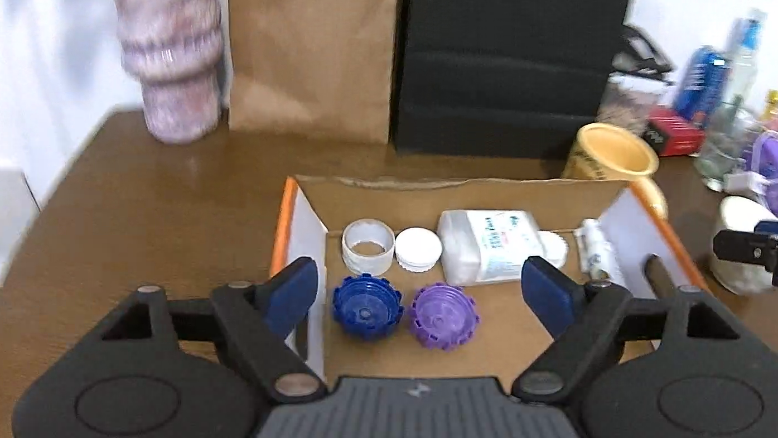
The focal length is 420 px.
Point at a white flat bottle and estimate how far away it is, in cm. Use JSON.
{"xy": [487, 253], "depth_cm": 33.0}
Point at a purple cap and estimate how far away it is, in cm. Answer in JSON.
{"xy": [442, 316], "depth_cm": 30.1}
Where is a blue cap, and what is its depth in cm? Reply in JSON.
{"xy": [366, 307], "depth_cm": 30.0}
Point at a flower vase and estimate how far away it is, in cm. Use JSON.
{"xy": [169, 39], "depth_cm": 38.0}
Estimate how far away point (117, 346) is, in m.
0.058
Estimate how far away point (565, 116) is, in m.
0.500
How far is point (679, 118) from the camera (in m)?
0.622
